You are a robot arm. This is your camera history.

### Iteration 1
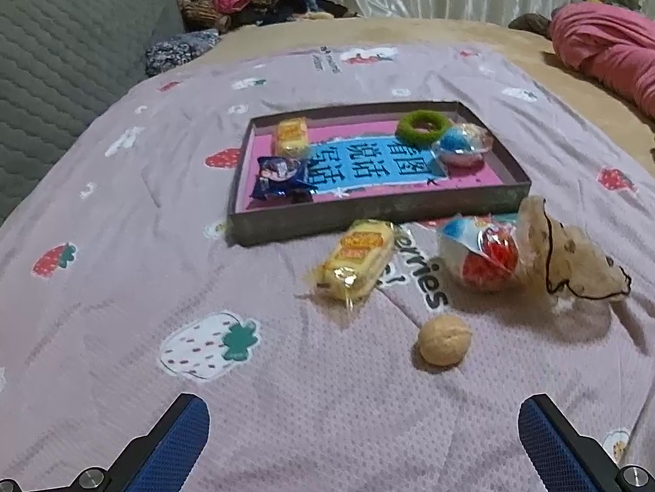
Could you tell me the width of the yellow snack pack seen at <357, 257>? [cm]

4.5 centimetres

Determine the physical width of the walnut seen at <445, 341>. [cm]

3.5 centimetres


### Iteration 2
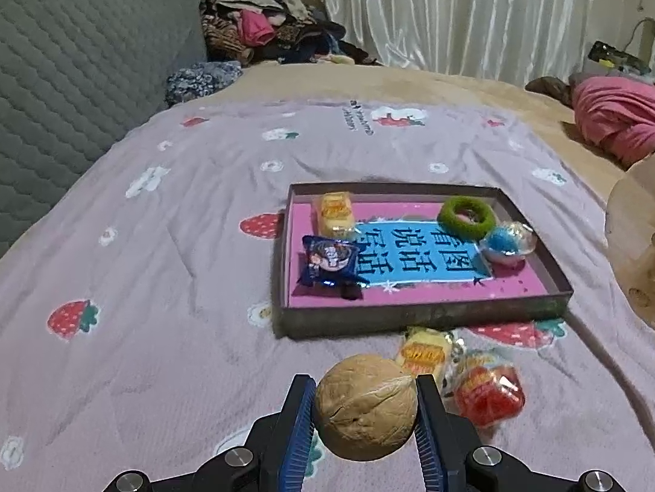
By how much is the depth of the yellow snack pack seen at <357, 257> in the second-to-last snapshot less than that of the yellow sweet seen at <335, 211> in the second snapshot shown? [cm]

15.4 centimetres

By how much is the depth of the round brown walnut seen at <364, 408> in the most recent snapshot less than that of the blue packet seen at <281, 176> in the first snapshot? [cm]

26.5 centimetres

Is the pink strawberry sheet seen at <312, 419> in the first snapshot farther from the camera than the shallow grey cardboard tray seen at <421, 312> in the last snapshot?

No

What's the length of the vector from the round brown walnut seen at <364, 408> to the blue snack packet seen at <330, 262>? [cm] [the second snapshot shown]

28.1 centimetres

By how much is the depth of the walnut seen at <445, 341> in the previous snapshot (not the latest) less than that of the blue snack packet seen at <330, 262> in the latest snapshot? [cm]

14.4 centimetres

